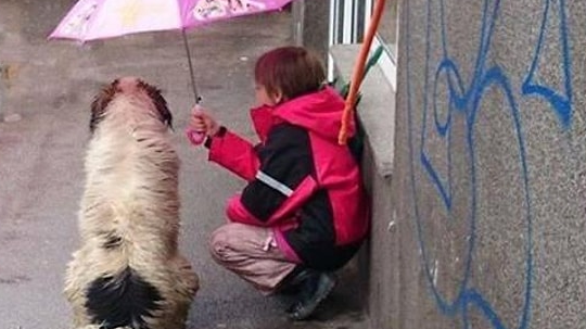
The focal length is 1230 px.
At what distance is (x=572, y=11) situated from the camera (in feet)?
6.85

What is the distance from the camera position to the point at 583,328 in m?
2.04

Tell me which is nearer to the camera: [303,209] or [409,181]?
[409,181]

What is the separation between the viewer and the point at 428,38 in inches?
139

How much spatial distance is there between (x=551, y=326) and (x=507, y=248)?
0.34 m

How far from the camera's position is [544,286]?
2275 mm

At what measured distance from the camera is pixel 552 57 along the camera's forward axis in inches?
87.0

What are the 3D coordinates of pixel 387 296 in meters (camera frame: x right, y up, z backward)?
(0.33, -0.46, -4.29)

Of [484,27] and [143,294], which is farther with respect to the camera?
[143,294]

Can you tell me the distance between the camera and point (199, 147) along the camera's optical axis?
7355mm

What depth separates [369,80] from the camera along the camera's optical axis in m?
5.43

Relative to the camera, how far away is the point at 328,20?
8.43 metres

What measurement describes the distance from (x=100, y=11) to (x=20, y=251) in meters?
1.74

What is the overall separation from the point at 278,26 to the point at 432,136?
29.8ft

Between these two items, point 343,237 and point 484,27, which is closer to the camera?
point 484,27

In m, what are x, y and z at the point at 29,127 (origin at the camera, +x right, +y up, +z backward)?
(-1.72, 0.24, -8.00)

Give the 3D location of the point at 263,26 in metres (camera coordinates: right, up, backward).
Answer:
(-0.30, 1.38, -12.35)

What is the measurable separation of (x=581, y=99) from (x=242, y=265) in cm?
275

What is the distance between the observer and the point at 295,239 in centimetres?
452

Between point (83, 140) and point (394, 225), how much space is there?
3.93 metres

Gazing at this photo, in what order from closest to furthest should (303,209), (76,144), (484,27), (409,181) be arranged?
(484,27) < (409,181) < (303,209) < (76,144)

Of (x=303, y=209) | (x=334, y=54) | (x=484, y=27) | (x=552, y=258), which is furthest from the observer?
(x=334, y=54)

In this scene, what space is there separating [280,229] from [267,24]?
26.5ft
